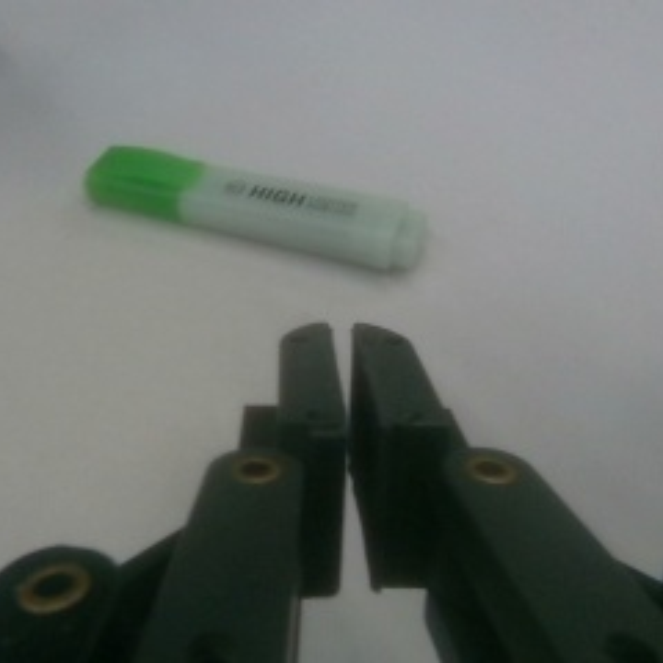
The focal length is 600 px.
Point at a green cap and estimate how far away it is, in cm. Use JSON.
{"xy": [139, 178], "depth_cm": 21.6}
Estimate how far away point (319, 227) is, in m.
0.20
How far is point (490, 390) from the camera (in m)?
0.17
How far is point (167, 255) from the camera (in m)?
0.21
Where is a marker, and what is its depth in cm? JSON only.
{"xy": [357, 227], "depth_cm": 19.7}
